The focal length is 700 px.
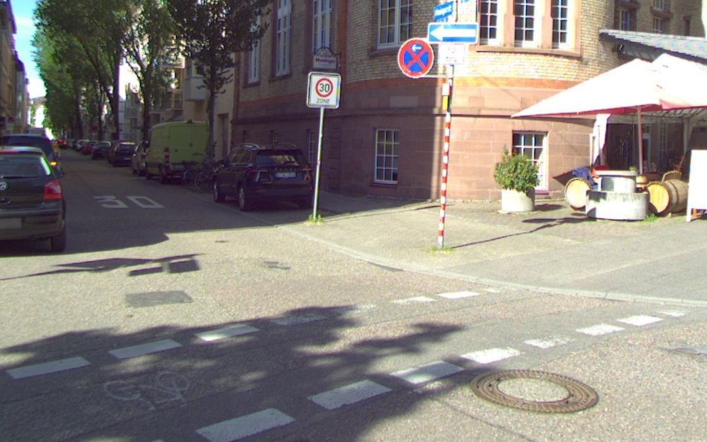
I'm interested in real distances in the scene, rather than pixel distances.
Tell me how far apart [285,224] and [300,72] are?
1227 centimetres

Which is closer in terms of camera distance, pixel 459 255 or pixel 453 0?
pixel 459 255

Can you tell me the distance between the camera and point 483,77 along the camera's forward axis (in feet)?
58.6

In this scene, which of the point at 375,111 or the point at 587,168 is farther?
the point at 375,111

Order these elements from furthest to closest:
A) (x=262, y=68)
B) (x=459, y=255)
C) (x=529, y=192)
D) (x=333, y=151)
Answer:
1. (x=262, y=68)
2. (x=333, y=151)
3. (x=529, y=192)
4. (x=459, y=255)

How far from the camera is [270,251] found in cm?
1013

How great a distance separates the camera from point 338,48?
71.2 ft

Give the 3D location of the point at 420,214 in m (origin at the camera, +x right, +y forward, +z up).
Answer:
(1.44, 15.12, 0.13)

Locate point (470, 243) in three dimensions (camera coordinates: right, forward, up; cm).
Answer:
(187, 1126, -32)

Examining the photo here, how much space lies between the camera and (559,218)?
14.0 metres

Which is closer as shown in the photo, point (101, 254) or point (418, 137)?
point (101, 254)

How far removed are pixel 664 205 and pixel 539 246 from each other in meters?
4.90

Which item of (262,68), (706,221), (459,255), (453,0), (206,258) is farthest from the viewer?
(262,68)

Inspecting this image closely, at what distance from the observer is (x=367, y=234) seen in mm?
12463

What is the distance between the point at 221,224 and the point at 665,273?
8097mm

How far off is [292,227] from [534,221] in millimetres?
4655

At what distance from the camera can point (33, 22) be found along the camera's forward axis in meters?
33.5

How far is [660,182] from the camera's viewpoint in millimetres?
14372

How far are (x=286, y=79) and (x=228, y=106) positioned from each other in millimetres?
8767

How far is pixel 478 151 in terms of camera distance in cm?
1802

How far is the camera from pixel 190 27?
22.4 m

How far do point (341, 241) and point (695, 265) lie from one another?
17.0 ft

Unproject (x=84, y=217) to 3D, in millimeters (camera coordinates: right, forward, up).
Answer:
(-5476, 14415, 86)
